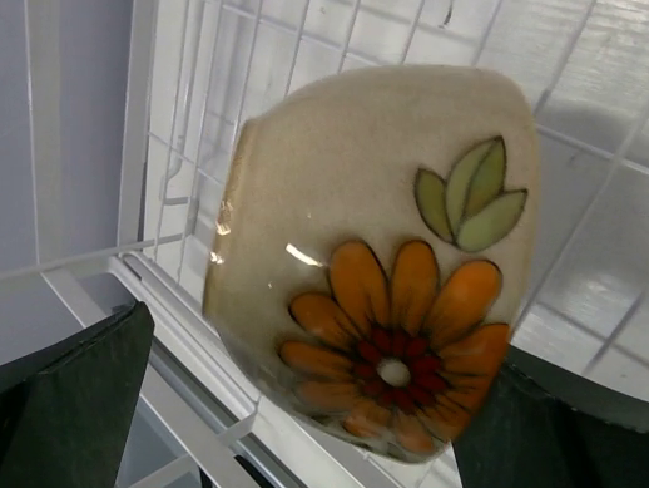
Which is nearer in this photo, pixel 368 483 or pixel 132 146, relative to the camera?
pixel 368 483

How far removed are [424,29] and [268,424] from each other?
281 millimetres

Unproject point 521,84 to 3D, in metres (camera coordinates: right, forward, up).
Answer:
(0.078, 0.199, 0.063)

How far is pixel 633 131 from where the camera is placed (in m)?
0.178

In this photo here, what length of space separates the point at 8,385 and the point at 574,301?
0.650 feet

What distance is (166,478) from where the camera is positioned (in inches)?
8.34

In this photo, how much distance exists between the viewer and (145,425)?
0.496m

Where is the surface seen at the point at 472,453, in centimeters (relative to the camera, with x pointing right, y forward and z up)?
(3.4, 11.2, -4.8)

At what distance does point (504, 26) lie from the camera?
7.81 inches

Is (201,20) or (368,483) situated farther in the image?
(201,20)

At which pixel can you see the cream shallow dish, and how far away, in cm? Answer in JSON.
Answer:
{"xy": [373, 267], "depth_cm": 8.6}

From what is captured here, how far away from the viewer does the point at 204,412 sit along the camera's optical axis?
0.407 m

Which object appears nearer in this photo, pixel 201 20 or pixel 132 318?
pixel 132 318

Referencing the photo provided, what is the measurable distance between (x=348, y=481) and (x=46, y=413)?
266 millimetres

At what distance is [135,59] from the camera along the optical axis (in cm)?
27.7

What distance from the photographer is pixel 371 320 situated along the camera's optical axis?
90 mm

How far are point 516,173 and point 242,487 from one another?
0.188 metres

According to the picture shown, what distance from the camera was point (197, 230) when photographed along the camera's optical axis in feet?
1.196
